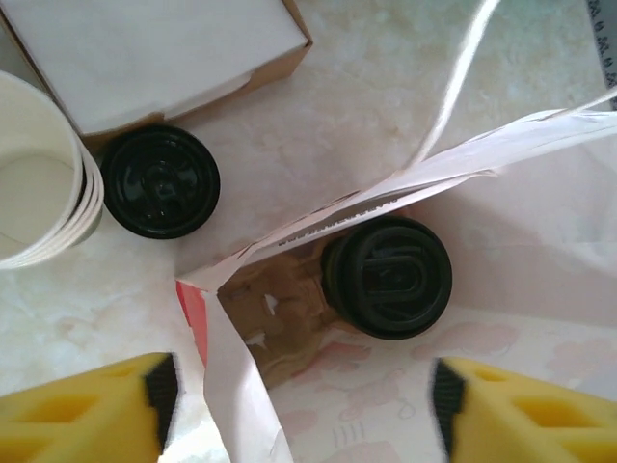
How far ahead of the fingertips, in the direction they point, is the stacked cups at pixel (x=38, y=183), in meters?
0.173 meters.
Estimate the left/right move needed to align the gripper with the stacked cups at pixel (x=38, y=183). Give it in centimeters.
Left: 18.1 centimeters.
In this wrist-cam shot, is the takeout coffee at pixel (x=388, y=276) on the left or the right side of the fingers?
Right.
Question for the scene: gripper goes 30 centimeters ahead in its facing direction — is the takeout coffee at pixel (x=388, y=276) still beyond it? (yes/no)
No.
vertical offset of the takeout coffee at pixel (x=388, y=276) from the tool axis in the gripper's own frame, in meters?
Down: 0.070 meters.
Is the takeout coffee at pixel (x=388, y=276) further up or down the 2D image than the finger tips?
Up.
